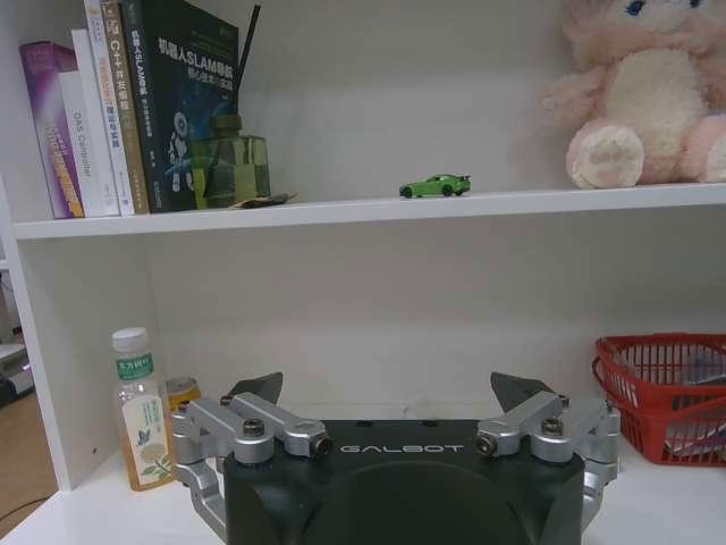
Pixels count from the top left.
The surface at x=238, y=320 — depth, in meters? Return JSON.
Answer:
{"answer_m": 0.758}
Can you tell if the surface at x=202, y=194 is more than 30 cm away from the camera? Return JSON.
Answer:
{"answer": true}
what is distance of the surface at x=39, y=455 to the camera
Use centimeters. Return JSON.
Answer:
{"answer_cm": 202.6}
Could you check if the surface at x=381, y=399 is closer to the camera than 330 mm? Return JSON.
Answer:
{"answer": false}
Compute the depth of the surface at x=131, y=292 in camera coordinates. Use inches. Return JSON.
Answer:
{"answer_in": 27.9}
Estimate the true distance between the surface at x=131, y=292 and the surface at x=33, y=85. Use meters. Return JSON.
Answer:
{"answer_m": 0.311}
